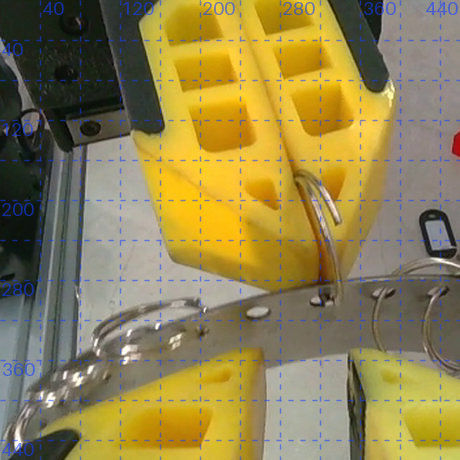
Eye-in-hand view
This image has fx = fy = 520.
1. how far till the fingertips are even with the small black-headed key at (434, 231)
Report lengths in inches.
10.3 in ahead.
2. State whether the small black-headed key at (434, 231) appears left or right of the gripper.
Going by the photo, right.
